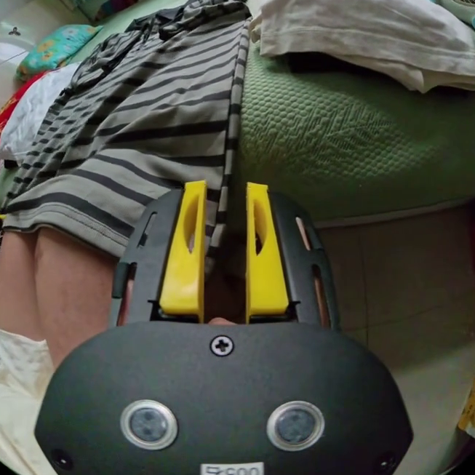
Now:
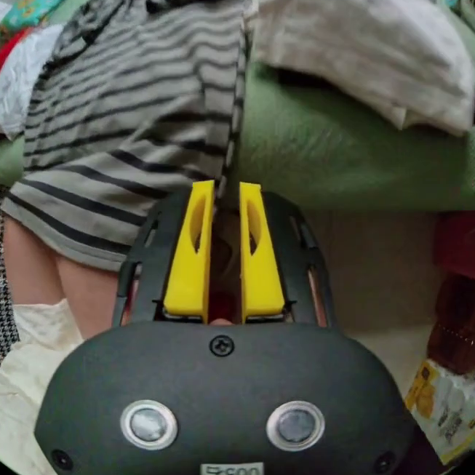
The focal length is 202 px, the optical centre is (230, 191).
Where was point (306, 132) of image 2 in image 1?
[327, 112]
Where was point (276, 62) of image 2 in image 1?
[285, 50]
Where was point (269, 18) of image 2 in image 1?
[272, 18]
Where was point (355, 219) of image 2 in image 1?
[385, 243]
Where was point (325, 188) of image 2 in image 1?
[358, 175]
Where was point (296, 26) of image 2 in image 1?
[299, 17]
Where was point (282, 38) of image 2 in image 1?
[288, 29]
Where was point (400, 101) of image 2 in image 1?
[413, 64]
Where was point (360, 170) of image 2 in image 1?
[392, 148]
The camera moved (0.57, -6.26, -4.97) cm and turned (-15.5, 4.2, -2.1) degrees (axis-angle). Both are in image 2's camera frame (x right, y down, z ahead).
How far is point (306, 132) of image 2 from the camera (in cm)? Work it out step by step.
In image 1: (327, 112)
Lens distortion: too large to triangulate
Depth ≈ 22.1 cm
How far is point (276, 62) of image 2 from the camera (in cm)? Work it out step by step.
In image 1: (285, 50)
Lens distortion: too large to triangulate
Depth ≈ 20.2 cm
